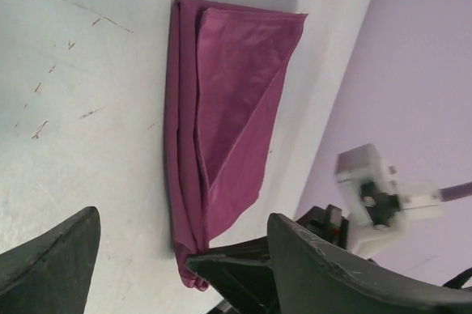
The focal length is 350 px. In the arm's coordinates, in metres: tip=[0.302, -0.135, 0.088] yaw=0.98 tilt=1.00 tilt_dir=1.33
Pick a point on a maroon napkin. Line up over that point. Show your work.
Maroon napkin: pixel (231, 40)
Spot straight below the gripper: (60, 165)
Error right in the picture: about 0.176 m
Error up in the picture: about 0.034 m
Picture right, in the arm's axes = (cos(yaw), sin(yaw)) = (cos(0.98), sin(0.98)) = (0.557, 0.830)
Picture up, in the arm's axes = (-sin(yaw), cos(yaw)) = (-0.830, 0.557)
Move = error right * picture right + error up * picture up = 0.176 * (0.557, 0.830) + 0.034 * (-0.830, 0.557) = (0.070, 0.165) m
New position = tip + move = (0.302, -0.135) + (0.070, 0.165) = (0.372, 0.030) m
Length of the move = sqrt(0.070^2 + 0.165^2) = 0.179 m
Lined up before the move (within 0.02 m)? 0.179 >= 0.02, so no
